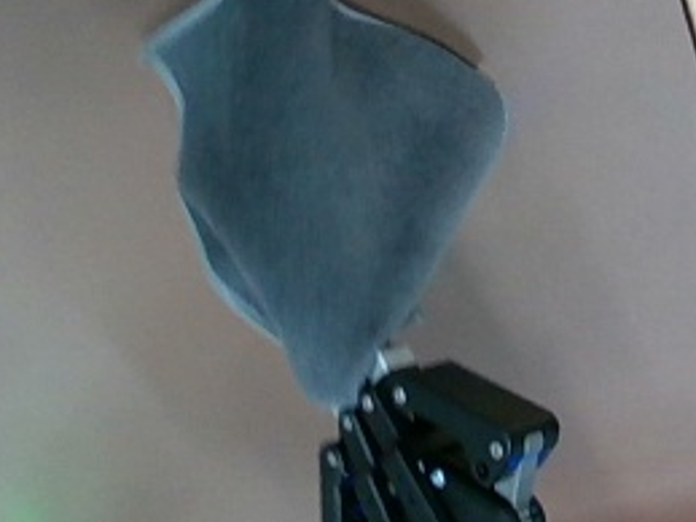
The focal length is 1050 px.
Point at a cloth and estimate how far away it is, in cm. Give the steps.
Pixel: (339, 168)
Endpoints: (168, 87), (439, 262)
Span in the image = √((439 − 168)² + (262 − 87)²) = 323 px
True span ≈ 16.2 cm
Depth = focal length × true span ÷ span in the image = 1050 × 16.2 ÷ 323 = 52.7 cm
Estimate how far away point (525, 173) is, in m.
0.57
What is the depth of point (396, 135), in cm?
52.2
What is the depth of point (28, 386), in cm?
66.9
